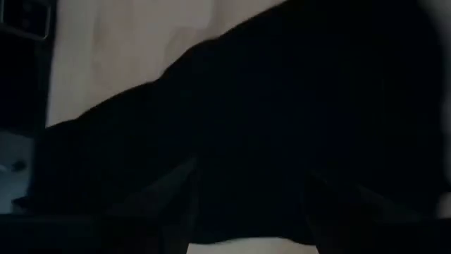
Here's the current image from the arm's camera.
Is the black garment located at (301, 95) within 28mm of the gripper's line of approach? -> No
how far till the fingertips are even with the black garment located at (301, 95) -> Approx. 4.4in.
